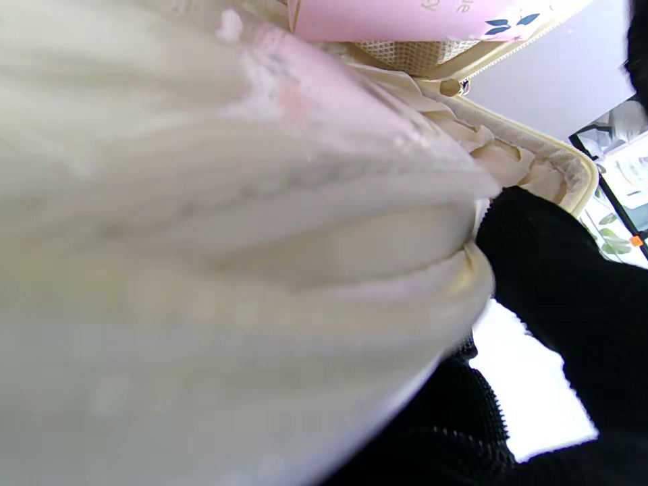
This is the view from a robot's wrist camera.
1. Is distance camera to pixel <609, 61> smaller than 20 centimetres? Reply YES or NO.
NO
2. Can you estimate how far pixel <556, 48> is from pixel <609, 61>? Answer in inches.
My estimate is 6.2 inches.
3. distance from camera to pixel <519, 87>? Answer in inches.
About 18.7 inches.
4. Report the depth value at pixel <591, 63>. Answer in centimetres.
Looks like 48.8 centimetres.
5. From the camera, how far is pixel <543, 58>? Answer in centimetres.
Its depth is about 42.5 centimetres.
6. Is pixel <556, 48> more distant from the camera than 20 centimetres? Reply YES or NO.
YES
